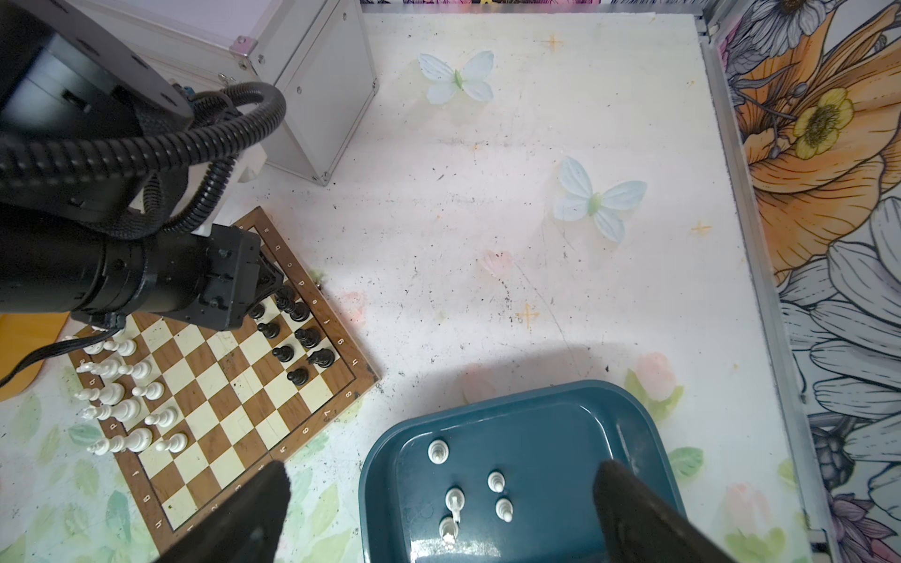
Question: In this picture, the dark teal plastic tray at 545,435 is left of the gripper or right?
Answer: Right.

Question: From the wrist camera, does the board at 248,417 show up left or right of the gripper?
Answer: Left.

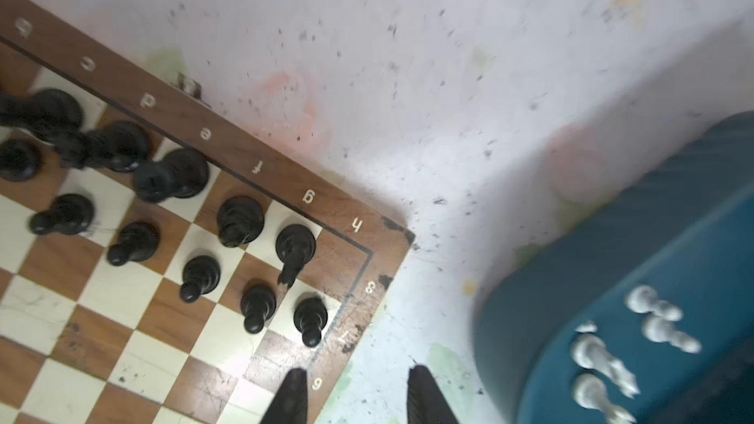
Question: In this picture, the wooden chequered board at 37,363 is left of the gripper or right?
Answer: Left.

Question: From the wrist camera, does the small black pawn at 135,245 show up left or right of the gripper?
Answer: Left.

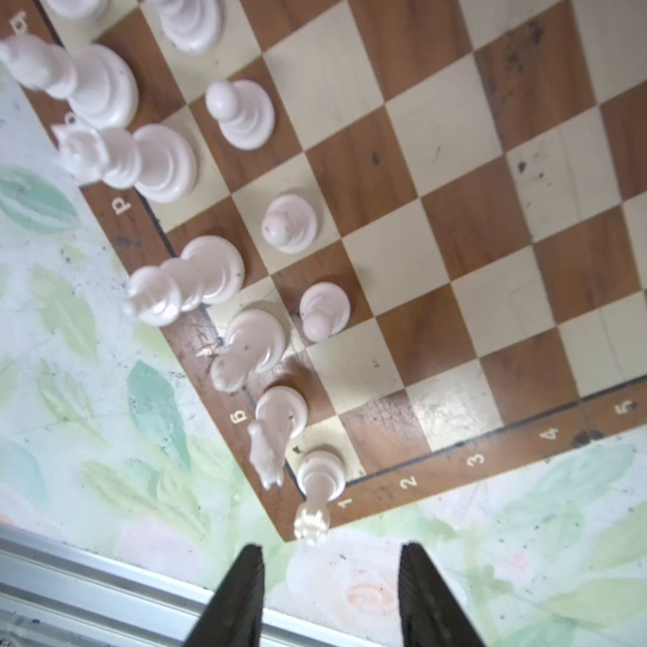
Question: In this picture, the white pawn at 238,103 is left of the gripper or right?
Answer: Left.

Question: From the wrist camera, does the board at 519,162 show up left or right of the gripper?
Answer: Right.

